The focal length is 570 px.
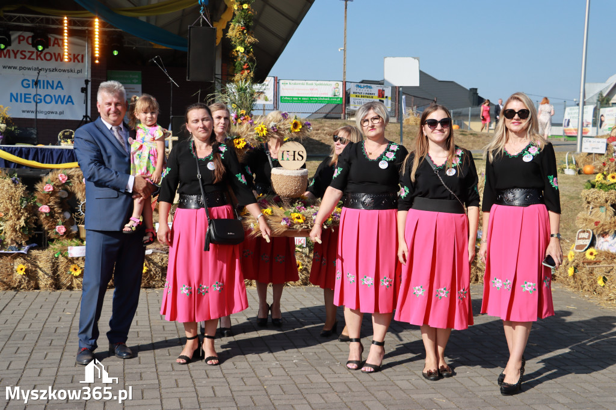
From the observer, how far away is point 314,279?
17.0ft

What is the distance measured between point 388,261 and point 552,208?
118cm

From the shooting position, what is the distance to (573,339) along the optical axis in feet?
17.2

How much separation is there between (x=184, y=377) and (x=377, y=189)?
6.34 ft

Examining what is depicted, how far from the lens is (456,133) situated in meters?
22.7

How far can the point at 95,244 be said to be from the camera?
4.30 metres

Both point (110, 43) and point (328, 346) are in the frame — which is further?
point (110, 43)

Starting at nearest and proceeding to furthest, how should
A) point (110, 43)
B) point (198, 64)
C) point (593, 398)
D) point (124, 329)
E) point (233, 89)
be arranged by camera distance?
point (593, 398) < point (124, 329) < point (233, 89) < point (198, 64) < point (110, 43)

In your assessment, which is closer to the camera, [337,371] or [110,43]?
[337,371]

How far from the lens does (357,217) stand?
14.0 feet

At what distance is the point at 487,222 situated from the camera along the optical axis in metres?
4.04

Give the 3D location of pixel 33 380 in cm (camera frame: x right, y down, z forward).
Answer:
(-186, 119, 388)

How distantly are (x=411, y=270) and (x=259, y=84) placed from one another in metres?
5.88

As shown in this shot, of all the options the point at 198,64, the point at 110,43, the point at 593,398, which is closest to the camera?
the point at 593,398

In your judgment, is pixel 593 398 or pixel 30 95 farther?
pixel 30 95

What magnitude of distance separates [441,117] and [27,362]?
11.5 feet

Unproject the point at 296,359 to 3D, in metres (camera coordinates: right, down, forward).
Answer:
(-0.09, 1.22, 4.53)

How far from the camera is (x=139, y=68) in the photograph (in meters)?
19.0

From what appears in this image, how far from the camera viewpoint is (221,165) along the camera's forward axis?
14.0 ft

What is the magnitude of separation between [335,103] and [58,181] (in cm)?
1599

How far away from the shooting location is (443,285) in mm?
3977

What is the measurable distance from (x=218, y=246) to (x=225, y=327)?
1.23m

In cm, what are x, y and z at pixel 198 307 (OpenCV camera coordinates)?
(-81, 76, 424)
